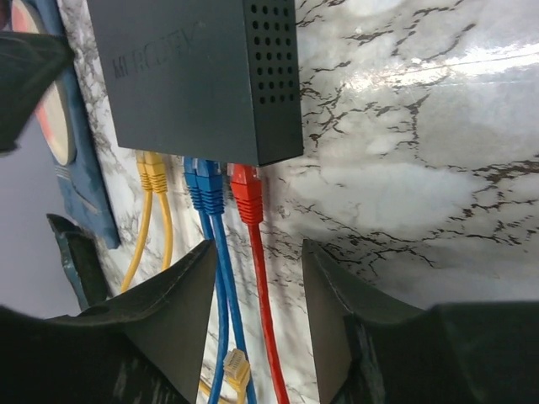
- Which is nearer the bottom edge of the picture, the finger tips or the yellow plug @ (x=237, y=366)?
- the yellow plug @ (x=237, y=366)
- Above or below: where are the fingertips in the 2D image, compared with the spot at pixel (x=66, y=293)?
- above
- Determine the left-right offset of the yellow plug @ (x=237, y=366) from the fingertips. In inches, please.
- 0.5 inches to the left
